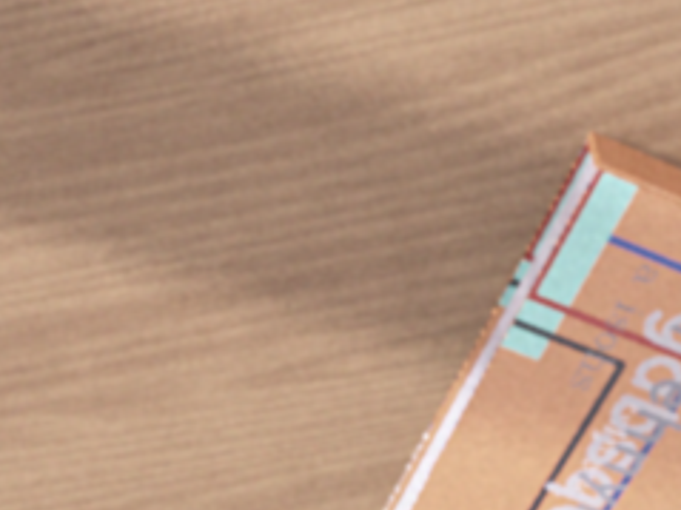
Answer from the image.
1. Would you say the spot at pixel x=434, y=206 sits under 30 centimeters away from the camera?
yep
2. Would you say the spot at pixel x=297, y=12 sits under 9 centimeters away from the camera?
nope
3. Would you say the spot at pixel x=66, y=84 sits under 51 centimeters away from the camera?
yep
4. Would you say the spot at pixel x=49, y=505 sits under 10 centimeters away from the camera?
nope
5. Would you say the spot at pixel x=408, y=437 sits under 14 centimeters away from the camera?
nope
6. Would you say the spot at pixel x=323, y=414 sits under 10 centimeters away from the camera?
nope
